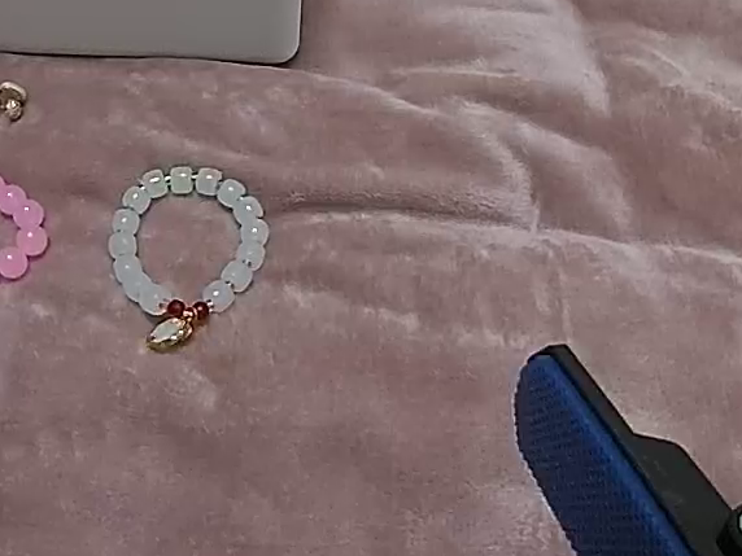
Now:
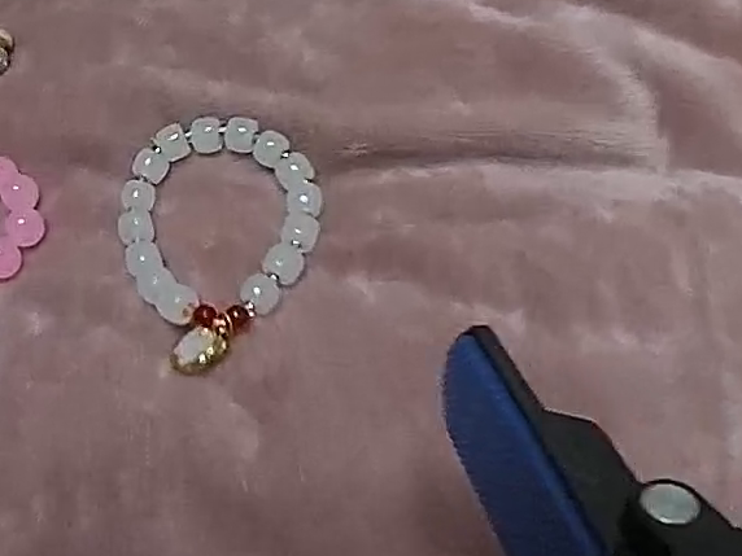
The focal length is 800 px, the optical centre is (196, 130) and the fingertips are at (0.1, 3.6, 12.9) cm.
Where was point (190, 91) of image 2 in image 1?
[171, 146]
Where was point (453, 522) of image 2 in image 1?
[360, 455]
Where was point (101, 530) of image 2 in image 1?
[92, 460]
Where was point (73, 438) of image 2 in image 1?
[70, 394]
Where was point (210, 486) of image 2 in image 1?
[178, 428]
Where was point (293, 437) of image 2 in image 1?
[242, 395]
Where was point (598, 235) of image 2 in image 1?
[477, 268]
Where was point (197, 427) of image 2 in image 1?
[168, 387]
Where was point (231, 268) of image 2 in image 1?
[196, 278]
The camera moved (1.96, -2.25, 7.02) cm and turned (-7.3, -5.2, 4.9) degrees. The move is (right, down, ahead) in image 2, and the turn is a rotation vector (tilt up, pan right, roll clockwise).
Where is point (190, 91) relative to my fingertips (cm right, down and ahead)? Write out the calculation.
In image 1: (171, 146)
Lens distortion: small
With the camera's turn undone = (171, 146) rotated by (7.3, 5.2, -4.9) degrees = (241, 43)
Parallax in x = 241 - 190 = 51 px
Pixels from centre = 241 - 196 = 45 px
Depth = (focal length * move right - pixels from centre * move ahead) / parallax = (800 * 1.96 - 45 * 7.02) / 51 = (1568 - 315.9) / 51 = 1252.1 / 51 = 24.6 cm
Right of the camera = (x - centre x) * depth / focal length = (190 - 196) * 24.6 / 800 = -0.2 cm
Down from the camera = (y - centre y) * depth / focal length = (91 - 130) * 24.6 / 800 = -1.2 cm
From the fingertips = (right, down, depth) - fingertips = (-0.2, -1.2, 24.6) - (0.1, 3.6, 12.9) = (-0.3, -4.8, 11.7) cm
Is that point where the fingertips would close? no
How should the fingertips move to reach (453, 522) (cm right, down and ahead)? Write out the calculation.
In image 1: (360, 455)
Lens distortion: too large to triangulate
Depth by eye ~ 15.3 cm
Right of the camera ~ 5.6 cm
Down from the camera ~ 8.6 cm
From the fingertips = (right, down, depth) - fingertips = (5.6, 8.6, 15.3) - (0.1, 3.6, 12.9) = (5.5, 5.0, 2.4) cm
Is that point where the fingertips would close? no
